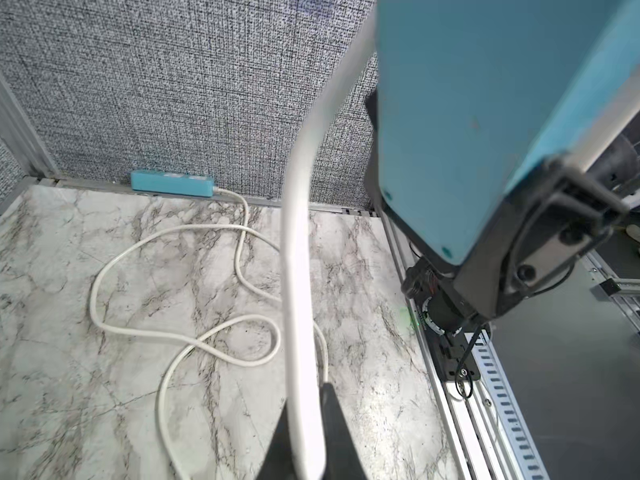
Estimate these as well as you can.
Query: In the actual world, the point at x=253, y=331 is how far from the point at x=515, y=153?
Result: Roughly 16 inches.
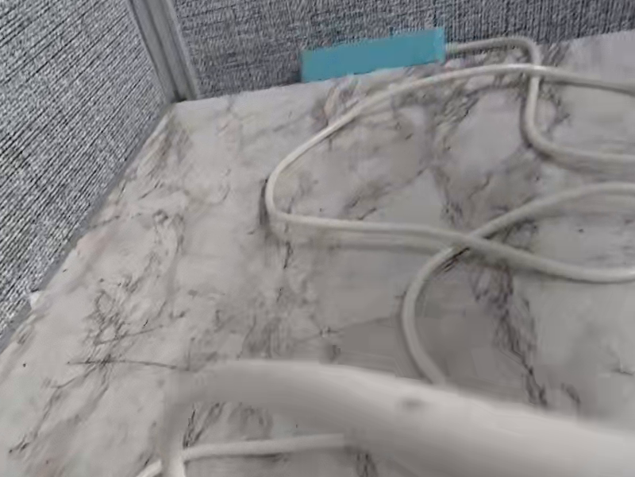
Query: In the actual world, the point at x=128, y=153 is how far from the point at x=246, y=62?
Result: Roughly 8 inches.
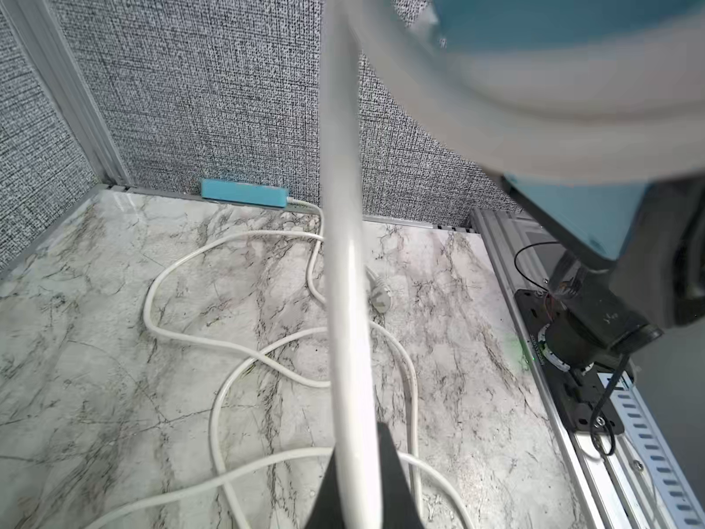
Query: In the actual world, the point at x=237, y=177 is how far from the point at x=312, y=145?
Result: Roughly 6 inches.
